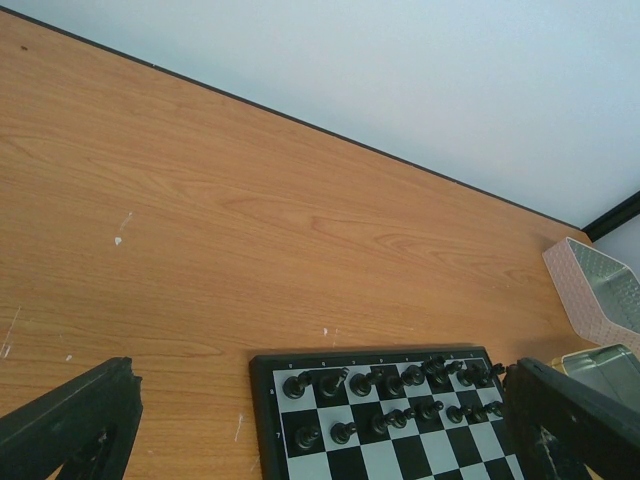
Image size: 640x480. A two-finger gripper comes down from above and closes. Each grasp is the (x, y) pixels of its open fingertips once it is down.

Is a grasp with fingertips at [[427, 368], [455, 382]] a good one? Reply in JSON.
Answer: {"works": true}

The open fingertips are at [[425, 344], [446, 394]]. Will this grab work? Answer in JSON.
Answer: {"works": true}

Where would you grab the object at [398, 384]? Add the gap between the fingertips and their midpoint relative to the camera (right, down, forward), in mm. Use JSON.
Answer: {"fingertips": [[404, 362], [426, 389]], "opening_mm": 31, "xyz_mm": [94, 129, 374]}

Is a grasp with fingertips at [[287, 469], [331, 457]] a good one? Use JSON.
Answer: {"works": false, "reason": "misses"}

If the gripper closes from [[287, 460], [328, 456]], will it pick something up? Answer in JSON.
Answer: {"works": false, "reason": "slips"}

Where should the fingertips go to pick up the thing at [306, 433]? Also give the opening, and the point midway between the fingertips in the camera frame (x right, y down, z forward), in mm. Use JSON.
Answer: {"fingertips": [[284, 444], [321, 432]], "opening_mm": 32, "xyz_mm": [-10, 145, 286]}

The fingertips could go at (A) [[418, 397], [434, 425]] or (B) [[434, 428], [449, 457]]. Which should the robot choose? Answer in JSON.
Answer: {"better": "A", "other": "misses"}

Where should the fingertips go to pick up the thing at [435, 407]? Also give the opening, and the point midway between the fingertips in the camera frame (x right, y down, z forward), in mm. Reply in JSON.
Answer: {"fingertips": [[417, 393], [438, 429]], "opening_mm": 34, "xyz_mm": [100, 153, 351]}

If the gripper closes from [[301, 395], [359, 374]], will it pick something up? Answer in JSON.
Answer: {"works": false, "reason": "blocked"}

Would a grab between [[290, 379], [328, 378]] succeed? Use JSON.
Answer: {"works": false, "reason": "finger_hits_object"}

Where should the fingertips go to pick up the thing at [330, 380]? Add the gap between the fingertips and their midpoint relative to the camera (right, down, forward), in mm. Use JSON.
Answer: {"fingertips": [[315, 381], [346, 385]], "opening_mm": 29, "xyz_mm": [12, 117, 322]}

